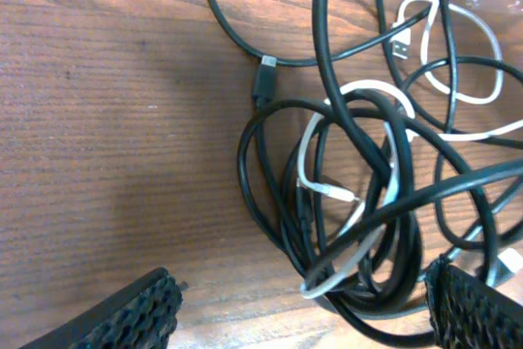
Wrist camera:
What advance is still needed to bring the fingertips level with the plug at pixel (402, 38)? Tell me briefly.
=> Roughly 18.4 cm ahead of the tips.
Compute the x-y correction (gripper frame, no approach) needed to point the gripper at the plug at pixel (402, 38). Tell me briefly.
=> Move the gripper 7.2 cm right and 6.1 cm up.
